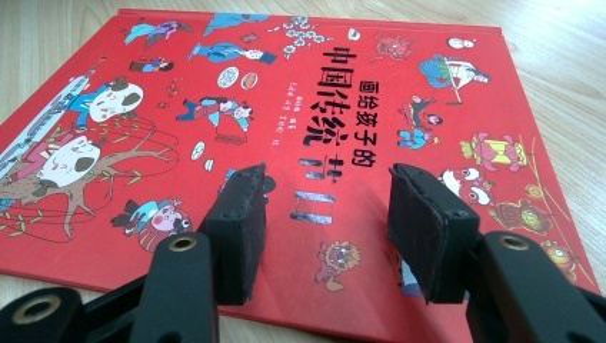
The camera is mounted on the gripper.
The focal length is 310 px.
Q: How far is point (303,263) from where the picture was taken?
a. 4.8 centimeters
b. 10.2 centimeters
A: b
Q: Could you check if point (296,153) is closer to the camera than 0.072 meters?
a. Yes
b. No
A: b
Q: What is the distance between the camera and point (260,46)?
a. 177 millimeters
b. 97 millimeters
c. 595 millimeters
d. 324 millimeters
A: a
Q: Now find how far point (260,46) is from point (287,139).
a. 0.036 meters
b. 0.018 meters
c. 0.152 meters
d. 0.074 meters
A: d
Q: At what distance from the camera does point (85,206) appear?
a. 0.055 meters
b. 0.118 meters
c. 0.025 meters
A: b
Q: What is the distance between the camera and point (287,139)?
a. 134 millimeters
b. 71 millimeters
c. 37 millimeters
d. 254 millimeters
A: a
